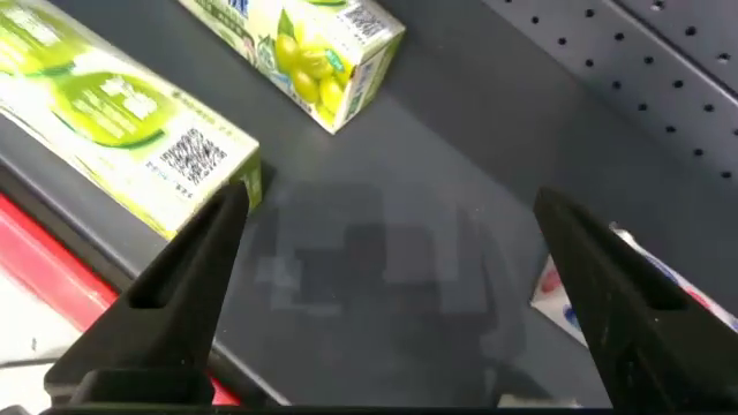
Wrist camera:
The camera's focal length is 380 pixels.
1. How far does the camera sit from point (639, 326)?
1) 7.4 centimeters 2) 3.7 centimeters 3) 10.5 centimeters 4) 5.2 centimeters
1
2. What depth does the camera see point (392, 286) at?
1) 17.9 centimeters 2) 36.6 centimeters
1
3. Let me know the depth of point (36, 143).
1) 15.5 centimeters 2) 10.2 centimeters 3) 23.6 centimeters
1
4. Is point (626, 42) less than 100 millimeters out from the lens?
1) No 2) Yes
1
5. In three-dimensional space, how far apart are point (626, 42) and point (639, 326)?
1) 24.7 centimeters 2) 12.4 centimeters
1
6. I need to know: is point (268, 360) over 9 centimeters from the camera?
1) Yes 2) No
1
